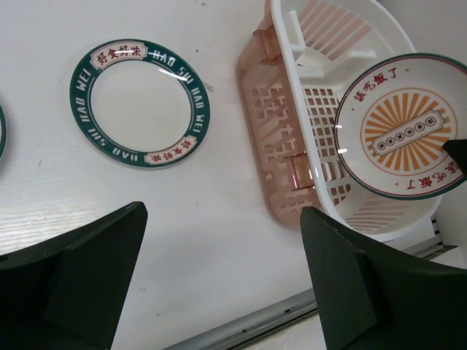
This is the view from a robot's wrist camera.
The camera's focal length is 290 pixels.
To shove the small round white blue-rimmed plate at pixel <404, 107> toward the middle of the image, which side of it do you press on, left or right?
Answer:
right
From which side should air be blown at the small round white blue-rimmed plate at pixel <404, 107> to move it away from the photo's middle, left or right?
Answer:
left
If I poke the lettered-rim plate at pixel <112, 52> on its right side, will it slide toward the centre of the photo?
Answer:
no
